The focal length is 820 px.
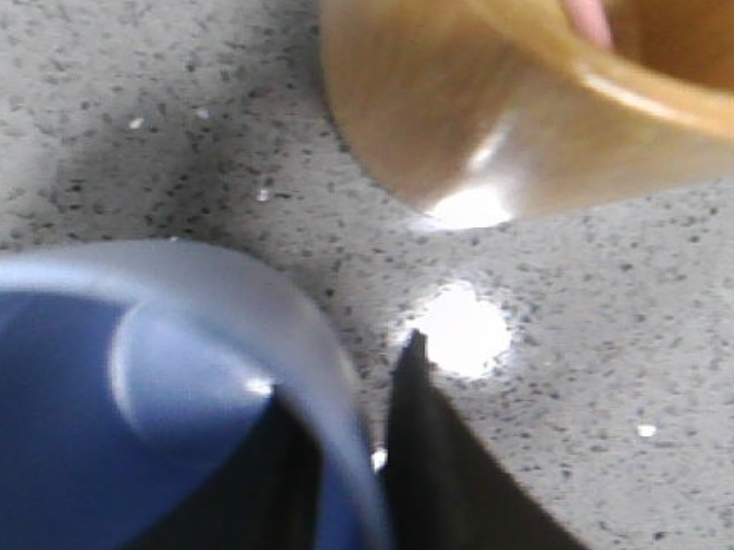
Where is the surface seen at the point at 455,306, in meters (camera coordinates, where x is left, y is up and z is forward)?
(-0.021, -0.008, 0.197)

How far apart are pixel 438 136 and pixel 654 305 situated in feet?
0.376

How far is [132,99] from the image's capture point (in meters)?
0.191

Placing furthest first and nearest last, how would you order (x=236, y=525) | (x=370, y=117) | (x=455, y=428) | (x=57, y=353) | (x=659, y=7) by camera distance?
(x=659, y=7) → (x=57, y=353) → (x=370, y=117) → (x=455, y=428) → (x=236, y=525)

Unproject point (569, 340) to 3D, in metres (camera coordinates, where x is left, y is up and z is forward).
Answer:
(-0.049, -0.016, 0.199)

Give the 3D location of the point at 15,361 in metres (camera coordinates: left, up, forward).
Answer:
(0.061, -0.015, 0.144)

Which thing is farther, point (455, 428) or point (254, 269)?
point (254, 269)

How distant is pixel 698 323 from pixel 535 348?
40mm

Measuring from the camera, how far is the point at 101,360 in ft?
0.580

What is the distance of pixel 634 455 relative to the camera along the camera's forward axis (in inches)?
7.88

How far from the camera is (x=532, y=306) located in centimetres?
19.8

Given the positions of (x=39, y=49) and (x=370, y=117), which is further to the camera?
(x=39, y=49)

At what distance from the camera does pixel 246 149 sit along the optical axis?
0.193m

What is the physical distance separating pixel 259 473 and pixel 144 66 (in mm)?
132

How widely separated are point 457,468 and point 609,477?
0.408 feet

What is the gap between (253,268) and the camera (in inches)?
6.33

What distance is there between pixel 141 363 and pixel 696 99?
0.145 meters

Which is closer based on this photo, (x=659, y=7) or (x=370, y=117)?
(x=370, y=117)

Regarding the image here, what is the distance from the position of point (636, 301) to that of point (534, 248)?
0.028m

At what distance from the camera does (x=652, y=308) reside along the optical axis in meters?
0.200

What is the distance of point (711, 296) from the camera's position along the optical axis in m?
0.200

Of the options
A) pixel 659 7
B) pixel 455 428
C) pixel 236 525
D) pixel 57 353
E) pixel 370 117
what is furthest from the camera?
pixel 659 7

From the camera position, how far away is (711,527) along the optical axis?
0.201m
